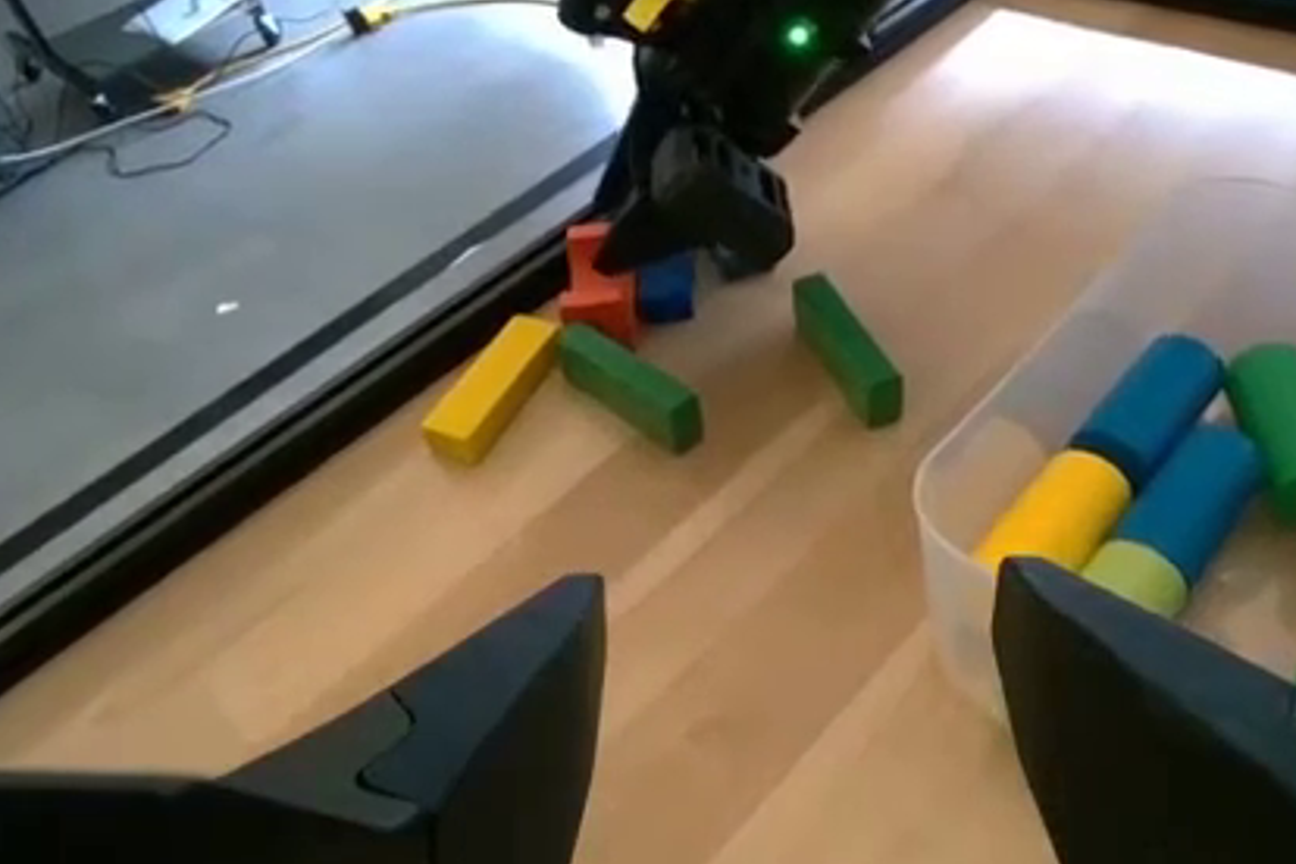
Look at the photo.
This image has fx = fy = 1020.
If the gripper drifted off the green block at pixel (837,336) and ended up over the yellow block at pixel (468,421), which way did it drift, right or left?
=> left
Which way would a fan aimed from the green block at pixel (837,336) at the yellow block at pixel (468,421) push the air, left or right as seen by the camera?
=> left
